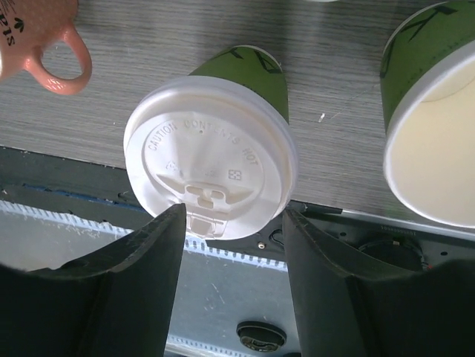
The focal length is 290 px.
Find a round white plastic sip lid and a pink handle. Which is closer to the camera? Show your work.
Round white plastic sip lid: pixel (208, 146), depth ≈ 12.5 cm
Pink handle: pixel (61, 85), depth ≈ 18.1 cm
Comparison: 12.5 < 18.1
Closer: round white plastic sip lid
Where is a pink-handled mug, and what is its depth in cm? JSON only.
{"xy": [32, 24], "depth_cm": 16.8}
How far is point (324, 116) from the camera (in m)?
0.231
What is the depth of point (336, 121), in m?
0.232
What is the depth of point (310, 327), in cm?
9.0
